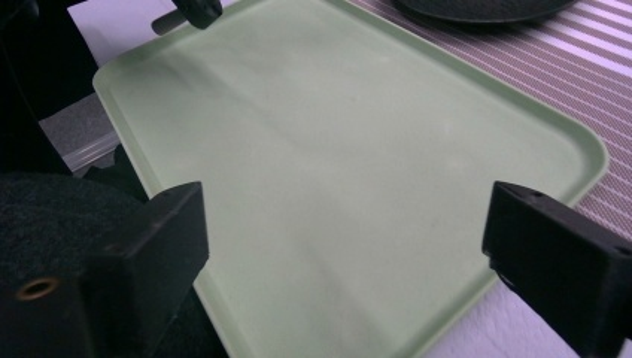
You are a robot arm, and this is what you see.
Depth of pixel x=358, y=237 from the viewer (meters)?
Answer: In camera coordinates, pixel x=358, y=237 has a depth of 0.206 m.
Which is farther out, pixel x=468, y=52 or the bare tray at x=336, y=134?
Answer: Depth comparison of pixel x=468, y=52 and the bare tray at x=336, y=134: the farther is pixel x=468, y=52.
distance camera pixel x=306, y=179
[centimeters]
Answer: The estimated depth of pixel x=306, y=179 from the camera is 23.6 cm.
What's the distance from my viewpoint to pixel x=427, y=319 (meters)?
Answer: The range from the camera to pixel x=427, y=319 is 0.175 m.
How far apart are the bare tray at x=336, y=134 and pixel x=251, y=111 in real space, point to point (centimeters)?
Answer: In the real scene, the bare tray at x=336, y=134 and pixel x=251, y=111 are separated by 8.1 cm, point to point.
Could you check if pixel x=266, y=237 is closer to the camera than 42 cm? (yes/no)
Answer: Yes
